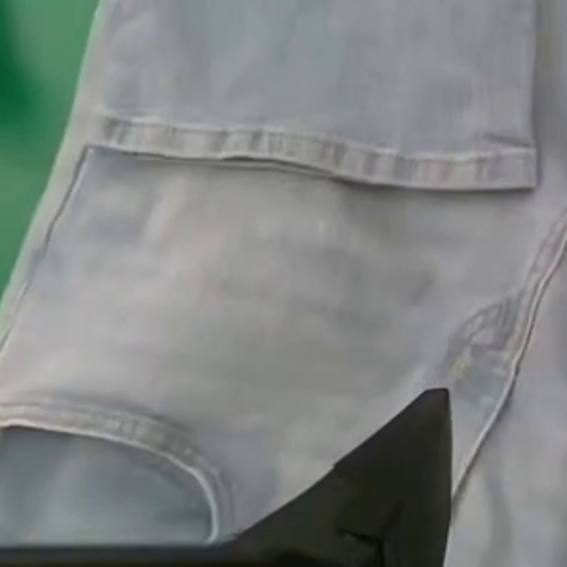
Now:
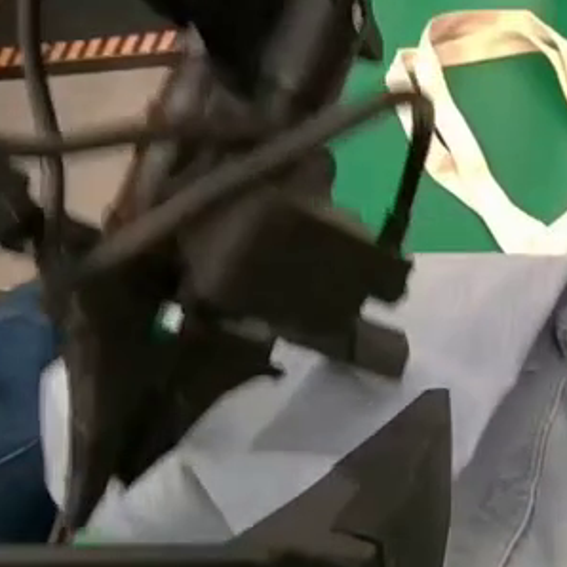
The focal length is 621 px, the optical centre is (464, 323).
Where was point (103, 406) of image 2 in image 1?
moved
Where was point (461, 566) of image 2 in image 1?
hidden
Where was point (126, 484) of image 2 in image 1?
moved
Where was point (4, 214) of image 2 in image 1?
moved
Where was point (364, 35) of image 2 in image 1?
moved
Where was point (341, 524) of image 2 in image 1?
on the gripper
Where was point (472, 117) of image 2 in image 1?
out of view
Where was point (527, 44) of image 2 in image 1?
out of view
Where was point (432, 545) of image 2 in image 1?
on the gripper
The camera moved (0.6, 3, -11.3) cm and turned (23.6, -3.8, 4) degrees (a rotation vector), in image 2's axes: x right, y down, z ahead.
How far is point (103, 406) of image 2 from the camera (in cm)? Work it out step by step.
Same point in image 1: it moved, so can't triangulate
Estimated depth ≈ 19.4 cm
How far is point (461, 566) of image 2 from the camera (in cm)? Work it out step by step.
Same point in image 1: hidden, so can't triangulate
Estimated depth ≈ 34.3 cm
